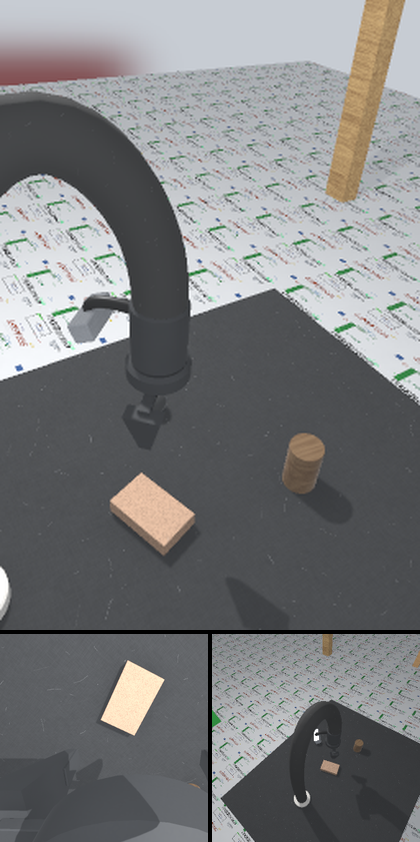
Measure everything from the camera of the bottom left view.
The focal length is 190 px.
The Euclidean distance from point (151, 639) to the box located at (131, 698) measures 3.7 inches.
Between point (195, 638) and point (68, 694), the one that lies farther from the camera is point (68, 694).
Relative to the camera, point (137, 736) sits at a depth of 13.7 inches.
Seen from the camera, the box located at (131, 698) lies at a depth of 11.7 inches.
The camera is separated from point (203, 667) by 11.1 inches.
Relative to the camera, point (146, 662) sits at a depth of 11.6 inches.
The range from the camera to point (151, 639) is 11.1 inches.
